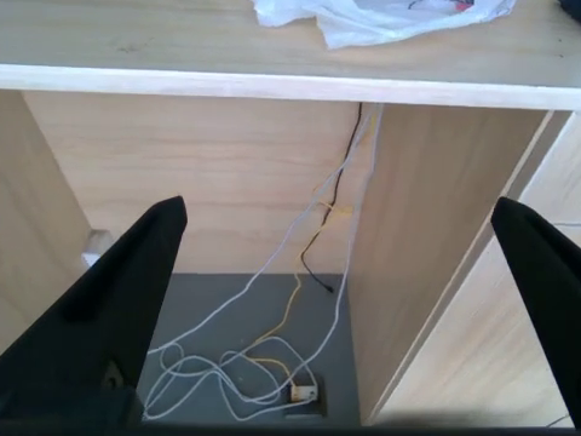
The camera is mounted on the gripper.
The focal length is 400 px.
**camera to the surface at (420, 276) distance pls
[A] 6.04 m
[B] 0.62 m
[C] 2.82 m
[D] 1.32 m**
[B] 0.62 m

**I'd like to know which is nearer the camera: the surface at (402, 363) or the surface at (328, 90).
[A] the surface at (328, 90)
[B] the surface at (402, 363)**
[A] the surface at (328, 90)

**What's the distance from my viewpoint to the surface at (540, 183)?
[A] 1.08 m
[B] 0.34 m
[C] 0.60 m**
[B] 0.34 m

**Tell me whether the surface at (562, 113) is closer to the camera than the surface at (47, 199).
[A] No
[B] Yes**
[B] Yes

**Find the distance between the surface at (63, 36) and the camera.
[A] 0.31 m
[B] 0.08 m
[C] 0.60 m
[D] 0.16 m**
[A] 0.31 m

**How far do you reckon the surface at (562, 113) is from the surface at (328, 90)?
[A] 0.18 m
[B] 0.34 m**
[A] 0.18 m

